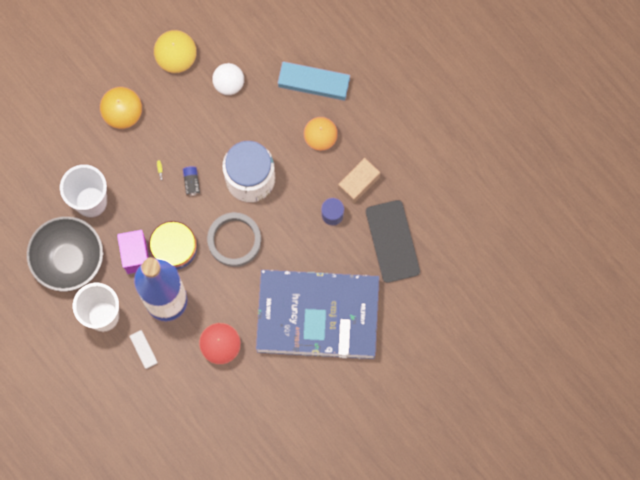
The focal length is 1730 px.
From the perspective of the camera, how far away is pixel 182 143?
3.180 m

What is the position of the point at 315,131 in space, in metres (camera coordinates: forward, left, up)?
(3.128, 0.008, 0.197)

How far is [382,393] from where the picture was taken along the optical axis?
3.079 meters

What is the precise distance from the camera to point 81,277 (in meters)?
3.114

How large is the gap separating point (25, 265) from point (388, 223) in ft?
2.174

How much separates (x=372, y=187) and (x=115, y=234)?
47.7 centimetres

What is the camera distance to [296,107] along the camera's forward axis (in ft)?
10.482

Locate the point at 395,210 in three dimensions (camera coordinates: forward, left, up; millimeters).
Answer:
(3144, -137, 54)

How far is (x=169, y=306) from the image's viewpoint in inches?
117.53

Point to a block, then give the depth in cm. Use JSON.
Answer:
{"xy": [143, 349], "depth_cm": 308.5}

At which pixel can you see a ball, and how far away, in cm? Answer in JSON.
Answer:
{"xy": [228, 79], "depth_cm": 314.9}

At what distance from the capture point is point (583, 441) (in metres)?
3.060

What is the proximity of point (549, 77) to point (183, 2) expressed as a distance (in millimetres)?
698

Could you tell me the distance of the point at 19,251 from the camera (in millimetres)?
3135

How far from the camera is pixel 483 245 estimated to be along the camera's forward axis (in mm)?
3138

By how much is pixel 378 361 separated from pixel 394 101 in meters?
0.487
